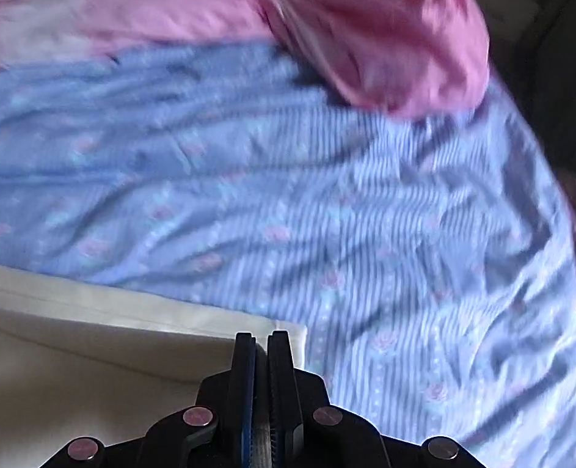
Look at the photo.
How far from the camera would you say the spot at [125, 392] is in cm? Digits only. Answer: 23.2
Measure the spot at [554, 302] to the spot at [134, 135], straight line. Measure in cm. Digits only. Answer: 46.4
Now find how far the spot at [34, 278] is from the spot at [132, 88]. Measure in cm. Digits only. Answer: 22.9
